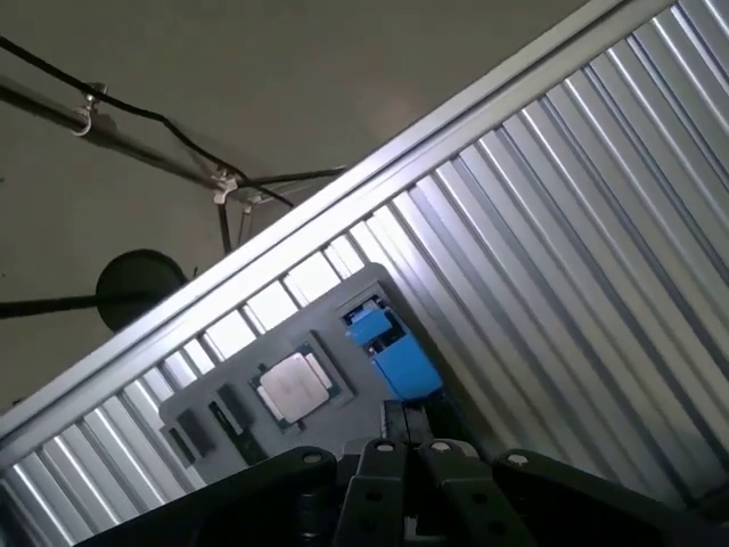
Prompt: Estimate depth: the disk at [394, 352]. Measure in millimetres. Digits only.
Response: 190

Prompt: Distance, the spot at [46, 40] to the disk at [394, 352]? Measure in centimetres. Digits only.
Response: 143.7

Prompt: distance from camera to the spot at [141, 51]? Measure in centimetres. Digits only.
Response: 115.3

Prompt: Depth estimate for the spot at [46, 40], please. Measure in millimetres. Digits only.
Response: 1158

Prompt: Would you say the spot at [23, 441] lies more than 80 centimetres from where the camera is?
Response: No.

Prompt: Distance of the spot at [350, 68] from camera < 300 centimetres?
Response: Yes.

